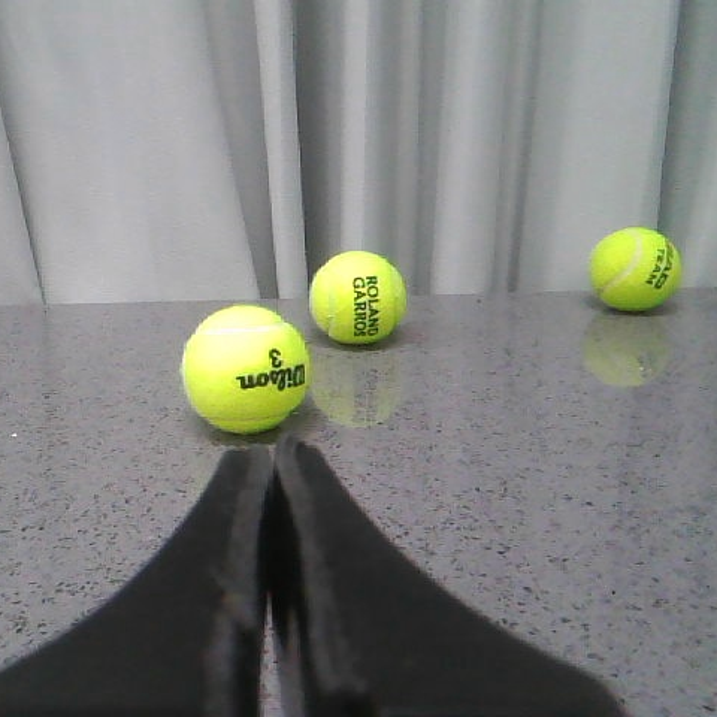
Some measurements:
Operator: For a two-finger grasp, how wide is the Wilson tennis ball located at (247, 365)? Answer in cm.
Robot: 6.7 centimetres
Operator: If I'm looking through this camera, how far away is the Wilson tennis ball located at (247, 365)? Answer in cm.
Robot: 36.3 centimetres
